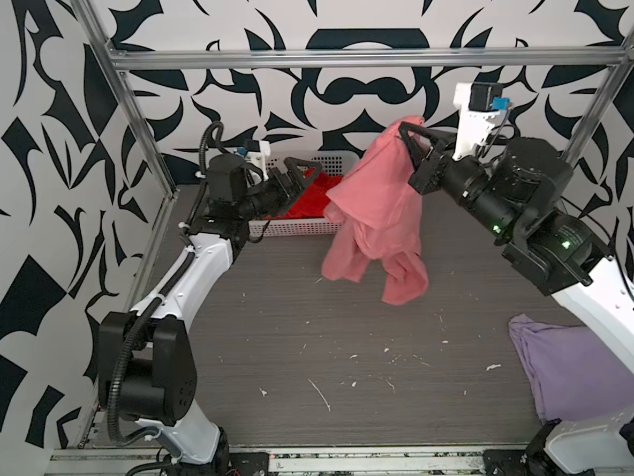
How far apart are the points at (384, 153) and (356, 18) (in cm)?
46.9
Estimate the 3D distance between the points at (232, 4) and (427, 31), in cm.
43.4
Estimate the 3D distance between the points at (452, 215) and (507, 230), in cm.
73.4
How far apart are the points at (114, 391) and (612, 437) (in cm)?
57.9
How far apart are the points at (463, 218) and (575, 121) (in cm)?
39.5
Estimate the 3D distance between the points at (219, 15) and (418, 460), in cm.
101.0
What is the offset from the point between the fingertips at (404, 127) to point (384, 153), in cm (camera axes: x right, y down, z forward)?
-2.4, 3.0, 3.1
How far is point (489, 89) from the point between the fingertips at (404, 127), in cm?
14.0
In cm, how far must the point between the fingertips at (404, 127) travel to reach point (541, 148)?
20.4
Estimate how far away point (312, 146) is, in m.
1.17
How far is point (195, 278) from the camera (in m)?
0.54
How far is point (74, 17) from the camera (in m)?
0.86
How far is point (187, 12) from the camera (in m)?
0.88
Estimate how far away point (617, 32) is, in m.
0.93
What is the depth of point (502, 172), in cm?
43.4
